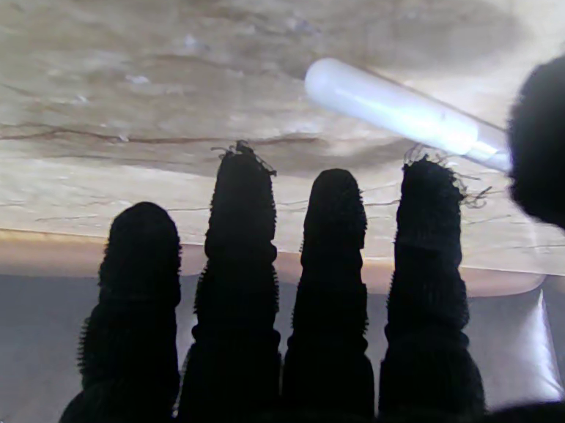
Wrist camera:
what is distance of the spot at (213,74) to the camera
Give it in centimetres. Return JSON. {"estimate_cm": 10.0}
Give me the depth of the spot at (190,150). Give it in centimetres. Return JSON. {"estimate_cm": 15.0}
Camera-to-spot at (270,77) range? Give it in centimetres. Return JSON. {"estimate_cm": 10.0}
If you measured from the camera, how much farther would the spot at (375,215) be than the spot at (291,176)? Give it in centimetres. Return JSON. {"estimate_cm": 5.8}
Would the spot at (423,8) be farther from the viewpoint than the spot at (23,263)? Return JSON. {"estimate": false}
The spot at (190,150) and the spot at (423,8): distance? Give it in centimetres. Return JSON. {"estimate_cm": 9.8}
